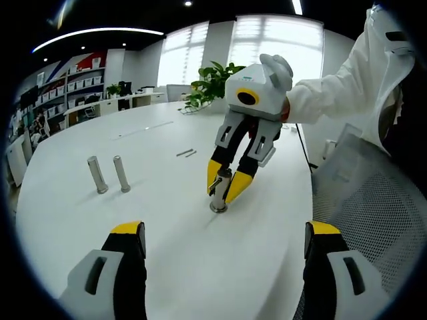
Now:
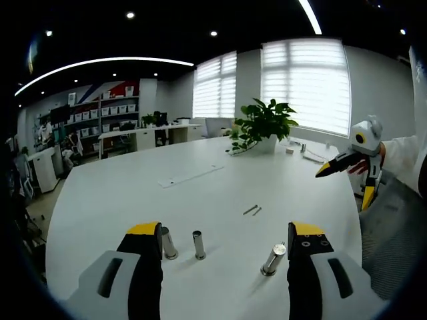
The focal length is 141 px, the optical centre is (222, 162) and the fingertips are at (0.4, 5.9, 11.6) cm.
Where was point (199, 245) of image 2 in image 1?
[121, 176]
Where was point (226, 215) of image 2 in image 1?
[160, 156]
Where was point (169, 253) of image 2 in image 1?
[100, 187]
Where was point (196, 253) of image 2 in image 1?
[121, 186]
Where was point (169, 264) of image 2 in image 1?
[99, 197]
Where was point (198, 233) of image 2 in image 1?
[118, 157]
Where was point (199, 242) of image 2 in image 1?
[121, 171]
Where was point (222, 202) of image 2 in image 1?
[160, 147]
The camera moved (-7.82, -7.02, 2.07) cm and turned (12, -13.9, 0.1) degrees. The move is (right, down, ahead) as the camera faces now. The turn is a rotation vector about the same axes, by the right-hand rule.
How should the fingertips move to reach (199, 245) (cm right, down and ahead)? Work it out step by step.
In image 1: (121, 176)
Lens distortion: too large to triangulate
Depth: about 18.8 cm
Right of the camera: about -3.6 cm
Down from the camera: about 12.8 cm
Offset = (right, down, depth) - fingertips = (-3.6, 12.8, 18.8) - (0.4, 5.9, 11.6) = (-4.0, 6.9, 7.2) cm
Is that point where the fingertips would close? no
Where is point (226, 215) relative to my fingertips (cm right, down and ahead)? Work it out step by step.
In image 1: (160, 156)
Lens distortion: too large to triangulate
Depth: about 32.0 cm
Right of the camera: about 0.9 cm
Down from the camera: about 12.5 cm
Offset = (right, down, depth) - fingertips = (0.9, 12.5, 32.0) - (0.4, 5.9, 11.6) = (0.5, 6.6, 20.4) cm
Is that point where the fingertips would close? no
